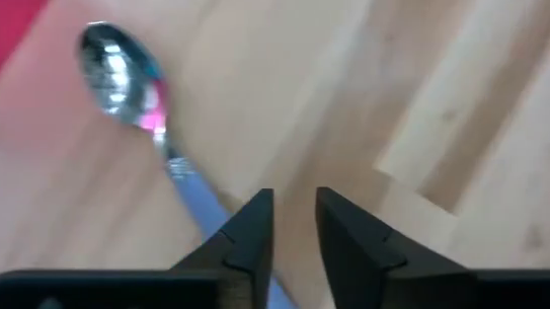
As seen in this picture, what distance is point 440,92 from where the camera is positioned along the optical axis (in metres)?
0.158

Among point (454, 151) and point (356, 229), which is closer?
point (356, 229)

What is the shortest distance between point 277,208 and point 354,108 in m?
0.060

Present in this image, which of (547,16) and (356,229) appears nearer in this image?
(356,229)

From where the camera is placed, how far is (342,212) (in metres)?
0.086

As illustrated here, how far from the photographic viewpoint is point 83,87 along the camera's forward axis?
159mm

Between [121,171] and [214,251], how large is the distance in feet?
0.371

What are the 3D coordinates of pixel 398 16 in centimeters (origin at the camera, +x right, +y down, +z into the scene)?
(6.1, -6.8, 16.0)

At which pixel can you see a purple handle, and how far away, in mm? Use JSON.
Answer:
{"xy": [202, 203], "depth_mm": 150}

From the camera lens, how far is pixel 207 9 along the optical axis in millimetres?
160

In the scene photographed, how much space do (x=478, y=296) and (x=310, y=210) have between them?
119 mm

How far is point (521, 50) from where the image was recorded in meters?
0.159

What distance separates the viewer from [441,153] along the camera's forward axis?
15.7 cm

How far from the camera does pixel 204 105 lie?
0.158 metres

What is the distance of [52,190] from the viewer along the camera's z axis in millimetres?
157

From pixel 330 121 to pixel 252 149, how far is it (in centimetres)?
4.0

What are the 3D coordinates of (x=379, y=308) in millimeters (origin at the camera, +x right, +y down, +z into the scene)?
(19, 29, 62)
